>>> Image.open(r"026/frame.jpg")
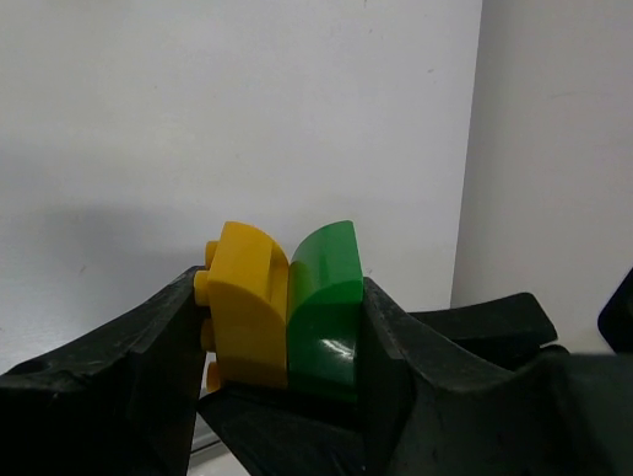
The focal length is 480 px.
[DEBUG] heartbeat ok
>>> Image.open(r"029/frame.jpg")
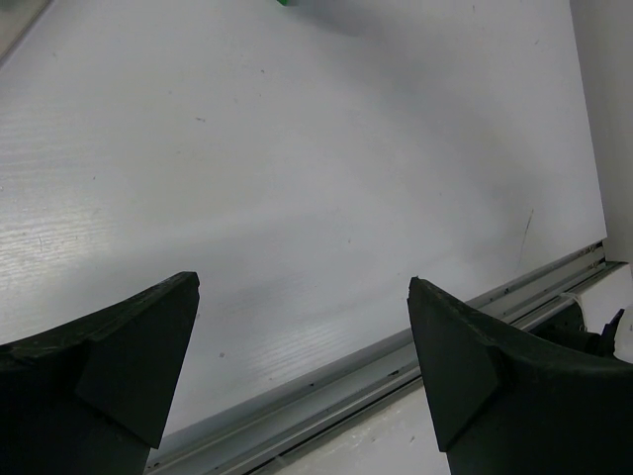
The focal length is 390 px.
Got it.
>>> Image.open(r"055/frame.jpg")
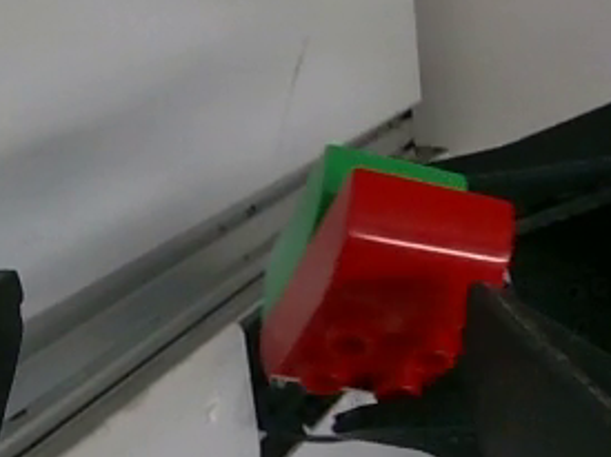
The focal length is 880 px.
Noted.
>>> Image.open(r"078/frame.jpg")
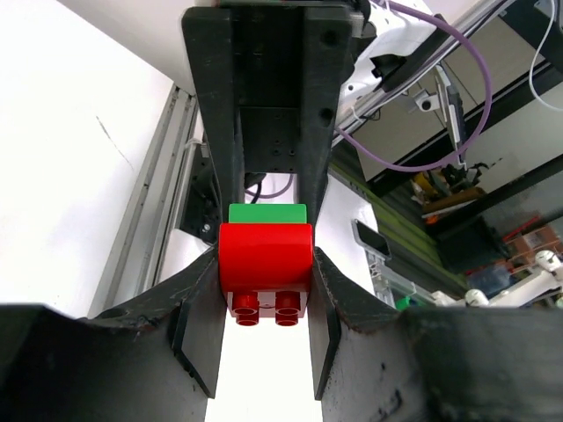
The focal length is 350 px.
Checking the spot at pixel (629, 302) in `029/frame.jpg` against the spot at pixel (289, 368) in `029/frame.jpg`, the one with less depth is the spot at pixel (289, 368) in `029/frame.jpg`.
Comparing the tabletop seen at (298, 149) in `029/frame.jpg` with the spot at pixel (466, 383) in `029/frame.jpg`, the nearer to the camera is the spot at pixel (466, 383) in `029/frame.jpg`.
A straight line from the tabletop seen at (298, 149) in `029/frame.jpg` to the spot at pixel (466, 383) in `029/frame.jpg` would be 30.5 cm long.
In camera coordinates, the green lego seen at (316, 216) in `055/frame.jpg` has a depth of 17.9 cm.
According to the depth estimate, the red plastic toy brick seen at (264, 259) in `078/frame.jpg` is 12.1 cm from the camera.
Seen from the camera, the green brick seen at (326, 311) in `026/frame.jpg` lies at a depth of 12.5 cm.
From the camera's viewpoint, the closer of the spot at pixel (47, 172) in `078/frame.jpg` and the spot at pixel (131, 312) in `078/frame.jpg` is the spot at pixel (131, 312) in `078/frame.jpg`.
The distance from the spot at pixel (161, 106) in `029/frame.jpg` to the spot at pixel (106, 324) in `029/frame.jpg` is 25.8 cm.
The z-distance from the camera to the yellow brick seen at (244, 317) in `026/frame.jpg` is 12.4 cm.
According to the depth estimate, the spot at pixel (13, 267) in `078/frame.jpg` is 33.7 cm from the camera.
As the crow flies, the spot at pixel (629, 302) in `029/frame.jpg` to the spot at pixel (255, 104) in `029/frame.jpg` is 73.8 cm.
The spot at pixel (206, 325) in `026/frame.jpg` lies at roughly 13.4 cm from the camera.
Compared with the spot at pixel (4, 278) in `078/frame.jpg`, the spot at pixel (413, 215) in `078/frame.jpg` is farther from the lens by 391.8 cm.
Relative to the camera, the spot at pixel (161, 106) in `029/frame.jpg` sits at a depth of 30.5 cm.
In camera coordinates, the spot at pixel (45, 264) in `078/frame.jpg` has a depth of 35.8 cm.
